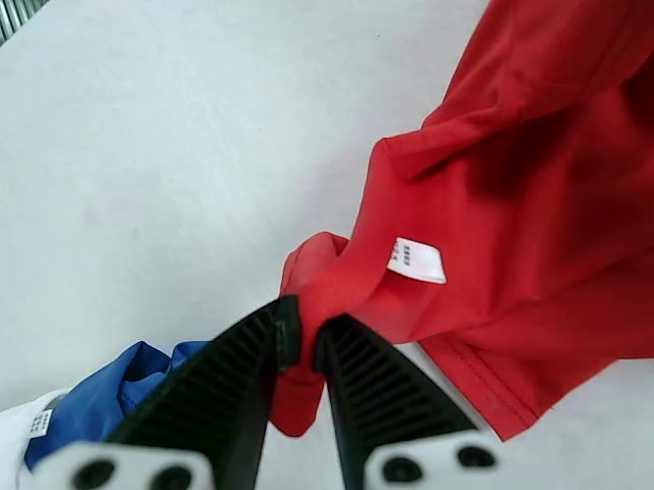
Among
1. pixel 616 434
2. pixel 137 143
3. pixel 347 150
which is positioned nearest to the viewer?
pixel 616 434

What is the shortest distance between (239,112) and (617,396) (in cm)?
24.9

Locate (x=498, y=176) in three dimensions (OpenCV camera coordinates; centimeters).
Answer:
(7.6, -3.0, 20.5)

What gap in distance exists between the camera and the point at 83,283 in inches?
12.69

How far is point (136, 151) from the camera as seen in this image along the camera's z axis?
309mm

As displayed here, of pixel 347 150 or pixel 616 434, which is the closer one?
pixel 616 434

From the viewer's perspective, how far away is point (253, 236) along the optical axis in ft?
0.909

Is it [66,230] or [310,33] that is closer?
[310,33]

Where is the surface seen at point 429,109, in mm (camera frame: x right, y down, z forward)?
(54, -71, 243)

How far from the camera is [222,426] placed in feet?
0.288

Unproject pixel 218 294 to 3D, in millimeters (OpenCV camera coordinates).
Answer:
(-67, 31, 285)

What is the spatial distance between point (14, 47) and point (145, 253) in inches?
8.10

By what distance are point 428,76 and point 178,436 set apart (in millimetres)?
217

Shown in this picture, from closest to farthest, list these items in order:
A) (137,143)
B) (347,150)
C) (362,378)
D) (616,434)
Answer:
(362,378) → (616,434) → (347,150) → (137,143)

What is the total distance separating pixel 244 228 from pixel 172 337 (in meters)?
0.086

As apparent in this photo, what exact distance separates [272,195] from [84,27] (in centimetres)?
19.6

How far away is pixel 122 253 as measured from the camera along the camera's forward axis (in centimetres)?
31.1

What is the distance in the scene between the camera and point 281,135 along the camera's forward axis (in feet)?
0.893

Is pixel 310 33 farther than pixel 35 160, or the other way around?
pixel 35 160

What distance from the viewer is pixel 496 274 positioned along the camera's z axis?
201 mm

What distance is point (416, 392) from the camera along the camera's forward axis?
0.095 metres

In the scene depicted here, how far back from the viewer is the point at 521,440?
0.738 ft

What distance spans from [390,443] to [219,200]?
227mm
